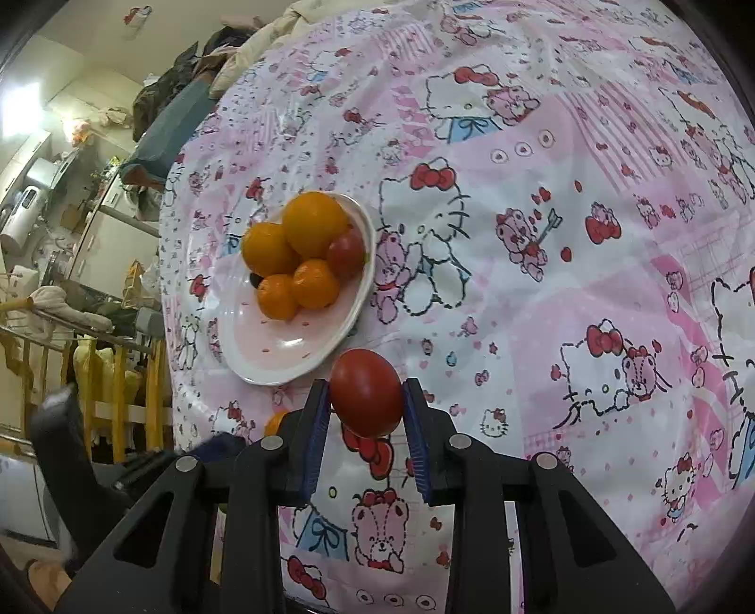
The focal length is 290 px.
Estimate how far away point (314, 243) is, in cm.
23.5
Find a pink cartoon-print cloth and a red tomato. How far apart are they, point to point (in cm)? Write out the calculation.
Pink cartoon-print cloth: pixel (551, 169), depth ≈ 16.2 cm
Red tomato: pixel (365, 387), depth ≈ 10.8 cm
Gap across the image ≈ 19.1 cm
Depth gap = 16.2 − 10.8 = 5.4 cm
Distance = √(gap across the image² + depth gap²) = √(19.1² + 5.4²) = 19.8 cm
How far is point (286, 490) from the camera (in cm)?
6.3
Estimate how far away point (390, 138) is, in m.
0.262
